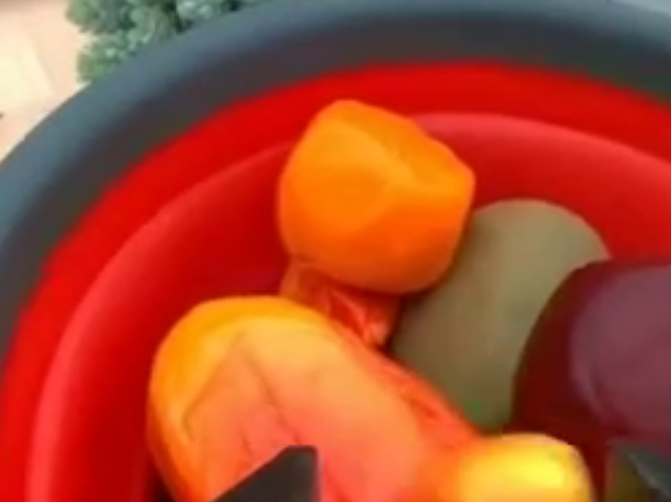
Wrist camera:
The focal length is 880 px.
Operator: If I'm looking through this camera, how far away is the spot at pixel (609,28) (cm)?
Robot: 20.1
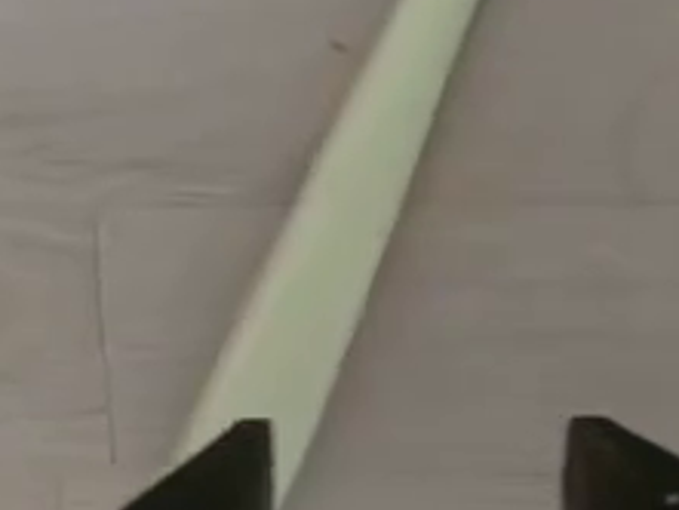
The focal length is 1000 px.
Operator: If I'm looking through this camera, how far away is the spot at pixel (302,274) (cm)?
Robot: 16.5
